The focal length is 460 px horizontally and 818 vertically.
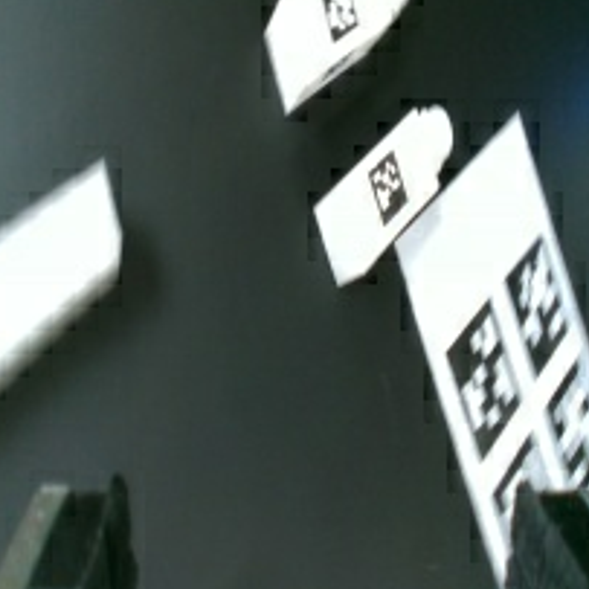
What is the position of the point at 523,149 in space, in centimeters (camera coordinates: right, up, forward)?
(17.3, 6.2, 34.8)

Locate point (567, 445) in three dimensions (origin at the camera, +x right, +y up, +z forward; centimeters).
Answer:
(19.9, -6.2, 33.9)

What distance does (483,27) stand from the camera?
0.343 meters

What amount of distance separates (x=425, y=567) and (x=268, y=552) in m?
0.102

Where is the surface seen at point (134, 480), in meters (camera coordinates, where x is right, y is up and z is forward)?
(-0.078, -0.051, 0.226)

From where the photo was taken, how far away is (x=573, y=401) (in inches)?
13.59

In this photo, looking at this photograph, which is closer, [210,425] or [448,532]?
[210,425]

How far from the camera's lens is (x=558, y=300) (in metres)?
0.349

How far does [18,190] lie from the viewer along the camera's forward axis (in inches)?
8.50

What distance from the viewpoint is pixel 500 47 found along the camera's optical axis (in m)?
0.348

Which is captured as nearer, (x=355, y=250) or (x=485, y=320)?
(x=355, y=250)

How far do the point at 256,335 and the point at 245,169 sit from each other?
0.177 feet

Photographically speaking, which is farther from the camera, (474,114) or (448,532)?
(474,114)

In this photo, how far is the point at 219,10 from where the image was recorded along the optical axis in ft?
0.861

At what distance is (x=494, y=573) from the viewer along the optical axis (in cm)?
30.5

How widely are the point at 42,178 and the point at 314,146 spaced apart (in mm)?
148

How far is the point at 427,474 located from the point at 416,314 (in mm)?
57

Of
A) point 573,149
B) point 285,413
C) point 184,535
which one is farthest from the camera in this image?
point 573,149

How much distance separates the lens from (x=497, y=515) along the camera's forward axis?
310 mm

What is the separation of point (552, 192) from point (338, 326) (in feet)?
0.652

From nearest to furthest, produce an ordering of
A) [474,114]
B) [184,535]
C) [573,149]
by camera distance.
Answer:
1. [184,535]
2. [474,114]
3. [573,149]

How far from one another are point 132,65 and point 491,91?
25.3cm

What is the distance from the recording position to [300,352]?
0.871 feet
